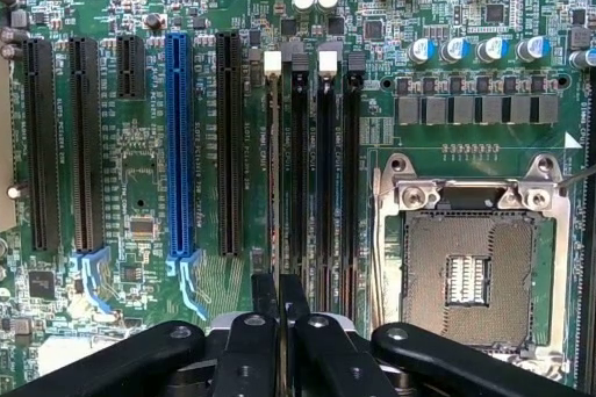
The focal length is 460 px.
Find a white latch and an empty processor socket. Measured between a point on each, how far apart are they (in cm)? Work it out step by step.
White latch: at (274, 60), depth ≈ 16.9 cm
Empty processor socket: at (461, 268), depth ≈ 18.4 cm
Difference in the image plane ≈ 11.1 cm
Depth difference = 18.4 - 16.9 = 1.5 cm
Total distance = √(difference in the image plane² + depth difference²) = √(11.1² + 1.5²) = 11.2 cm
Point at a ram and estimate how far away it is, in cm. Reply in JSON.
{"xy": [274, 178], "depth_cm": 18.6}
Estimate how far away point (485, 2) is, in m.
0.177
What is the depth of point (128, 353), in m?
0.094
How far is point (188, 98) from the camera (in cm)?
18.7
